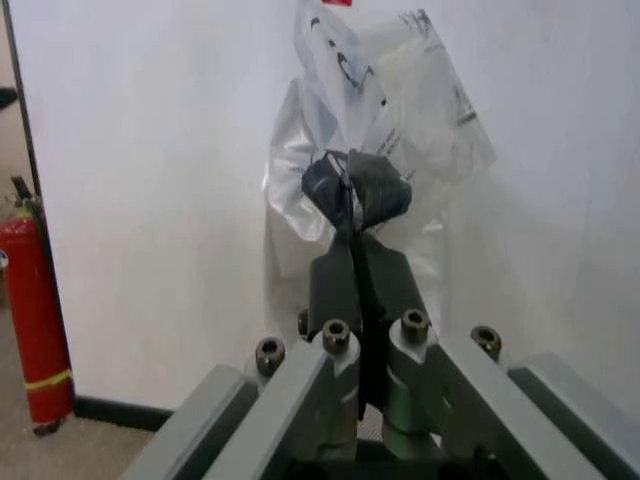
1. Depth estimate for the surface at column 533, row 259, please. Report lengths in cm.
That's 52.9 centimeters.
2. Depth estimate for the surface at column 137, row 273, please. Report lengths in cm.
That's 76.6 centimeters.
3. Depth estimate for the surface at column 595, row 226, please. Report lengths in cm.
That's 50.0 centimeters.
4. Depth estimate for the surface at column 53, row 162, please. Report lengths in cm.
That's 79.3 centimeters.
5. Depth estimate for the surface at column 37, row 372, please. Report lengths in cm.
That's 87.5 centimeters.
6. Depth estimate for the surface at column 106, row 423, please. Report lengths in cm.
That's 86.1 centimeters.
